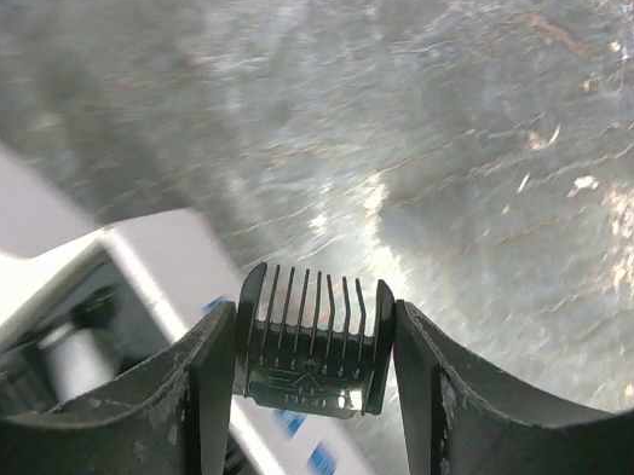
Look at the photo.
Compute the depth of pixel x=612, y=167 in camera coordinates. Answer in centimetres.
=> Pixel x=612, y=167 sits 18.3cm from the camera.
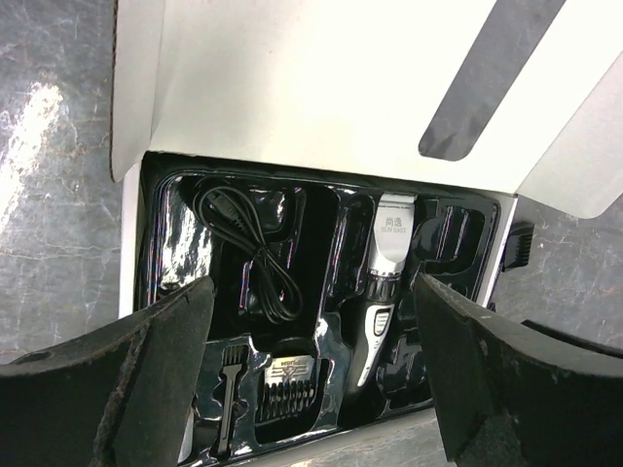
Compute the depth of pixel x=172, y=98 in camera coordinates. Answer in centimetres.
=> Pixel x=172, y=98 sits 15.3cm from the camera.
